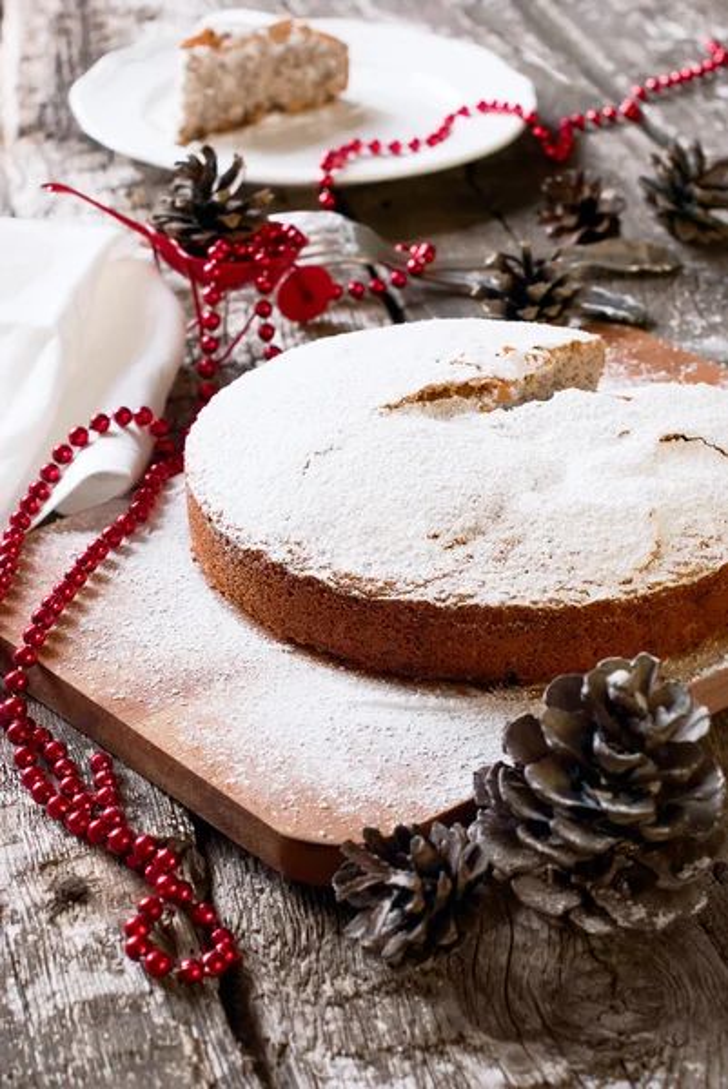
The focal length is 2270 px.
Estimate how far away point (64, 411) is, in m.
0.852
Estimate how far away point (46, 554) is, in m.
0.785
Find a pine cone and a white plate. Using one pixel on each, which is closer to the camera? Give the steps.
Pine cone: pixel (607, 799), depth ≈ 63.0 cm
White plate: pixel (296, 142), depth ≈ 105.2 cm
Comparison: 63.0 < 105.2
Answer: pine cone
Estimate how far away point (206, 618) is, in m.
0.749
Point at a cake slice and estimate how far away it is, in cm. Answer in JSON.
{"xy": [256, 75], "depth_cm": 106.2}
